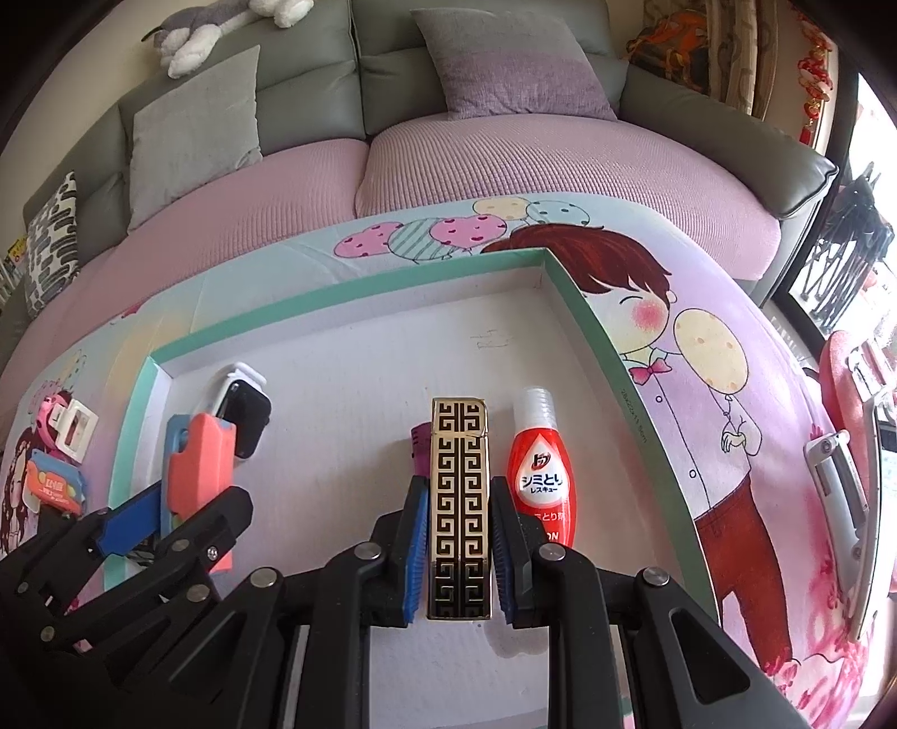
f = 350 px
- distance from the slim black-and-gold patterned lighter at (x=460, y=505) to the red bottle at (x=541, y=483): 4 centimetres
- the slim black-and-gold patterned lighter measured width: 2 centimetres
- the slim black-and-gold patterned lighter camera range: 10 centimetres
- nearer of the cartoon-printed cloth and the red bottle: the red bottle
